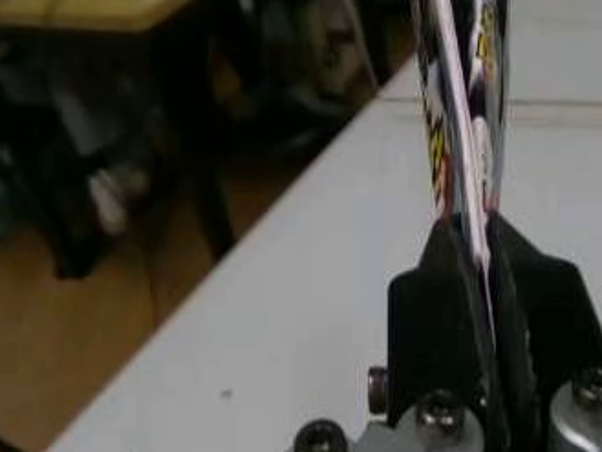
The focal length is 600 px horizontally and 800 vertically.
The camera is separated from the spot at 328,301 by 418 mm.
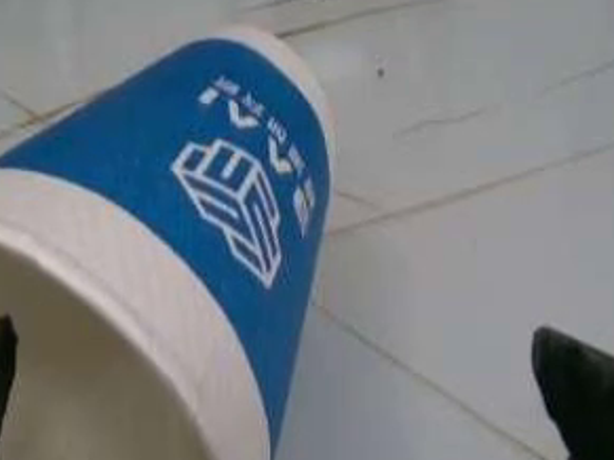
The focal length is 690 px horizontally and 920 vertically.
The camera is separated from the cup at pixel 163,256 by 115 mm.
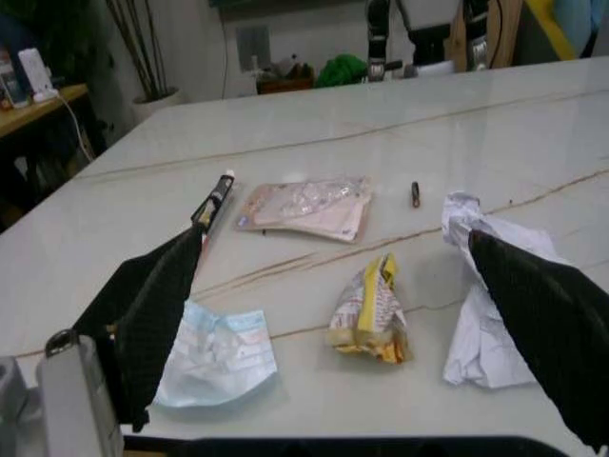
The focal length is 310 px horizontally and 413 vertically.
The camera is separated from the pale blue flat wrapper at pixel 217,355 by 283 mm.
